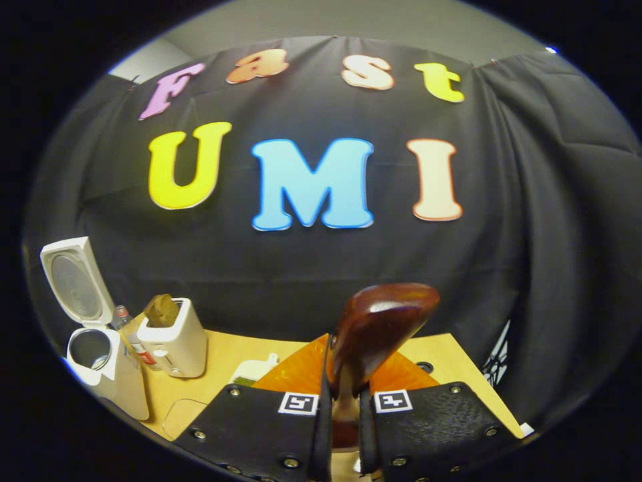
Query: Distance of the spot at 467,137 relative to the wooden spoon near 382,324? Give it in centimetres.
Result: roughly 82.8 cm
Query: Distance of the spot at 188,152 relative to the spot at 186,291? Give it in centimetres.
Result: roughly 51.9 cm
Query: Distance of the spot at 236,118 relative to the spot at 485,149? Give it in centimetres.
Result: roughly 86.6 cm
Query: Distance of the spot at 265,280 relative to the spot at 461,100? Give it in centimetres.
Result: roughly 104.3 cm
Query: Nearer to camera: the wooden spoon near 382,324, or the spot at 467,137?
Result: the wooden spoon near 382,324
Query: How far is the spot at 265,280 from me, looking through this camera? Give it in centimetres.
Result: roughly 62.9 cm
